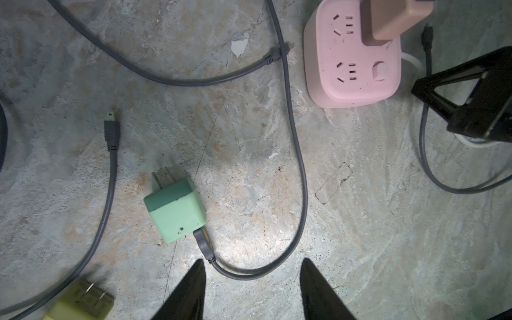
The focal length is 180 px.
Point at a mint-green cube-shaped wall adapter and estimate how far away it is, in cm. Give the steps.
Position in the image: (176, 213)
Edges: (165, 186), (188, 233)
Apparent size = √((188 - 165)² + (233 - 186)²) = 52 px
Actual size ≈ 4.5 cm
Depth = focal length · actual size / apparent size = 180 · 4.5 / 52 = 15.6 cm
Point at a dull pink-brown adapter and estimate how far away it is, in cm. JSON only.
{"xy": [392, 19], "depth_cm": 14.9}
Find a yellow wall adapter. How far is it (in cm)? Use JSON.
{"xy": [80, 304], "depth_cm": 15.5}
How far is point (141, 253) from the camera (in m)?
0.181
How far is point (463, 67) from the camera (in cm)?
17.2
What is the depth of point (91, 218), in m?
0.172
